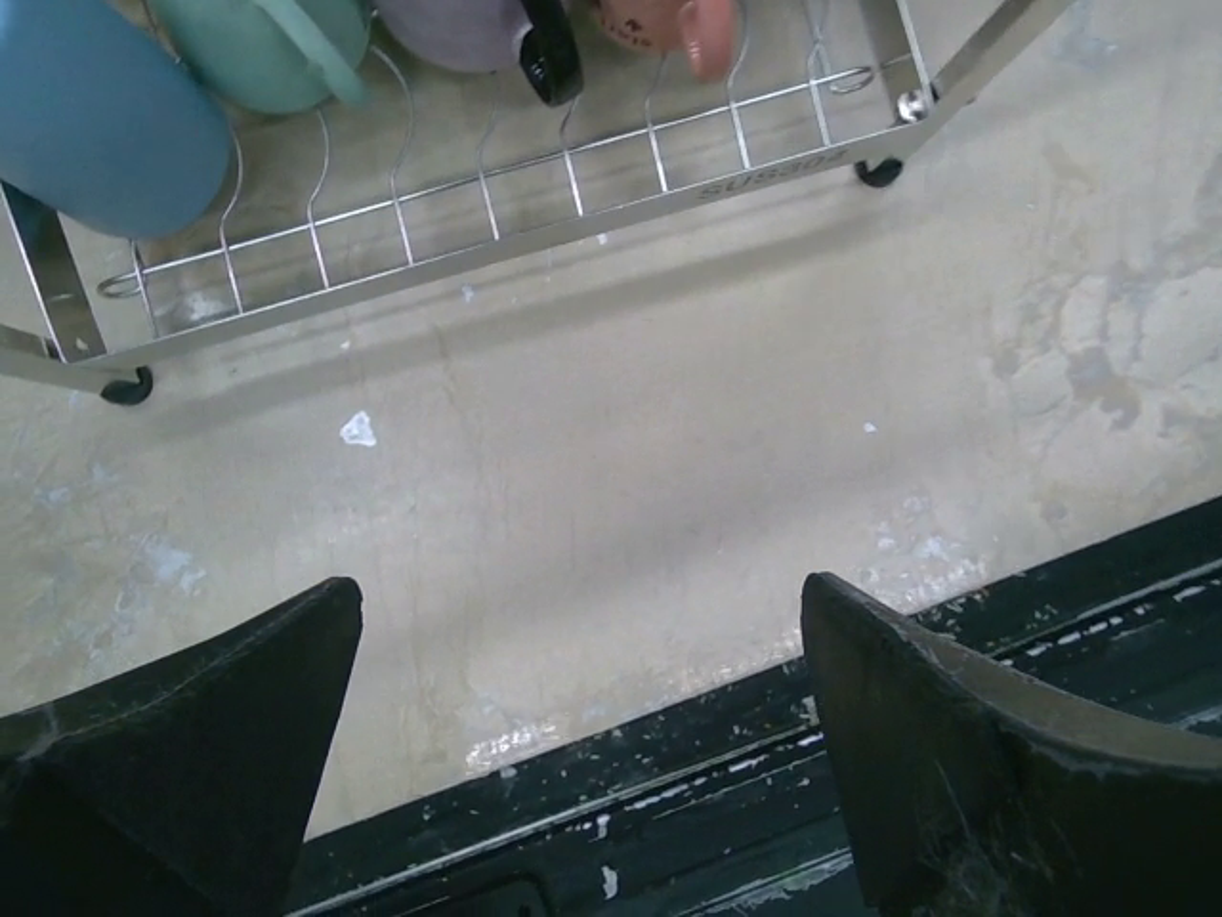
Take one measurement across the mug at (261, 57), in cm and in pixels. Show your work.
True size ≈ 6.8 cm
Opposite edges: (182, 57), (361, 57)
Apparent size = 361 − 182 = 179 px
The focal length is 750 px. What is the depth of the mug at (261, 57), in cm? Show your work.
Distance from the camera = focal length × true size / apparent size = 750 × 6.8 / 179 = 28.5 cm
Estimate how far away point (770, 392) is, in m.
0.374
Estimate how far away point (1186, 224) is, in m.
0.389
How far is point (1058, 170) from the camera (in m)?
0.384
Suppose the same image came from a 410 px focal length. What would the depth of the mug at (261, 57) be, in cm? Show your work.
Distance from the camera = focal length × true size / apparent size = 410 × 6.8 / 179 = 15.6 cm
